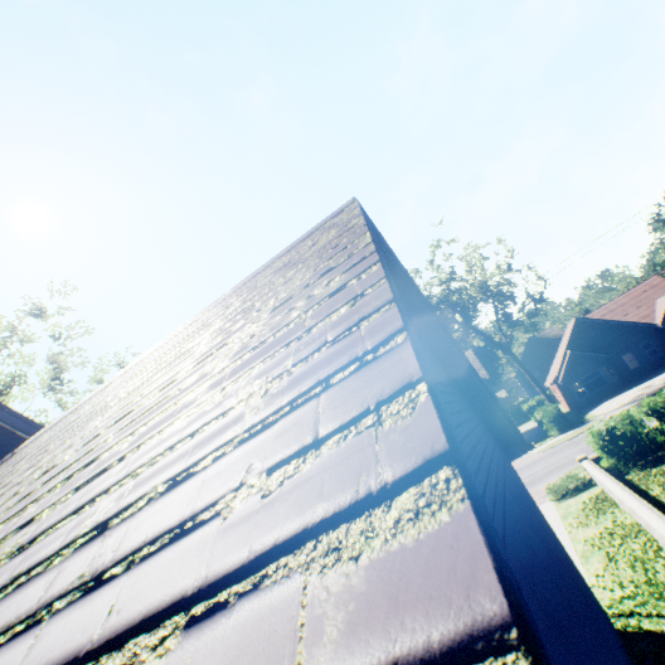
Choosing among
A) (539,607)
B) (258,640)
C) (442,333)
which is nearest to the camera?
(258,640)

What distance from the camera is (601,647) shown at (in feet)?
15.0

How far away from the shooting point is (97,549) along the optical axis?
5.67 feet

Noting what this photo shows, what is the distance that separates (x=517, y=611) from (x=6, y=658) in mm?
1802

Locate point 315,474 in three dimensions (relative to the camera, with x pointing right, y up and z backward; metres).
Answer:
(-0.05, -0.40, -1.15)

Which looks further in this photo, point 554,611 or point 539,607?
point 554,611

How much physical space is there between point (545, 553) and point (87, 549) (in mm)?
5395

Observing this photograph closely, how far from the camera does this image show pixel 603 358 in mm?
37739

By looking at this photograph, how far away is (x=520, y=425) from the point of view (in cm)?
5948

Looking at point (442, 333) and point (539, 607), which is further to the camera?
point (442, 333)

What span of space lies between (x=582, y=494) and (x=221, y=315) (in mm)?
16638

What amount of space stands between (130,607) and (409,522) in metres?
0.95

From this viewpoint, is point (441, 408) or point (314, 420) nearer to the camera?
point (441, 408)

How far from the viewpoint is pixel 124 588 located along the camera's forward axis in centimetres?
134

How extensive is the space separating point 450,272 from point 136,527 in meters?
32.3

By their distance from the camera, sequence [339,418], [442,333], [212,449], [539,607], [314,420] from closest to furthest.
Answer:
[339,418]
[314,420]
[212,449]
[539,607]
[442,333]

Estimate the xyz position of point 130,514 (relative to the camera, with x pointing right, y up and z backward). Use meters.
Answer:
(-0.87, -0.78, -1.80)

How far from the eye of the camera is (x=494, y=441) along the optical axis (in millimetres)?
8208

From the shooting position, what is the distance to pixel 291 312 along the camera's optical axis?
9.26 ft

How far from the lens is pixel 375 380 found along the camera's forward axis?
134 cm

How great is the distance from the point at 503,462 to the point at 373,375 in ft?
22.6

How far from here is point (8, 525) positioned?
319 cm

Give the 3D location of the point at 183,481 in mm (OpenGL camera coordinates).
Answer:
(-613, -615, -1712)
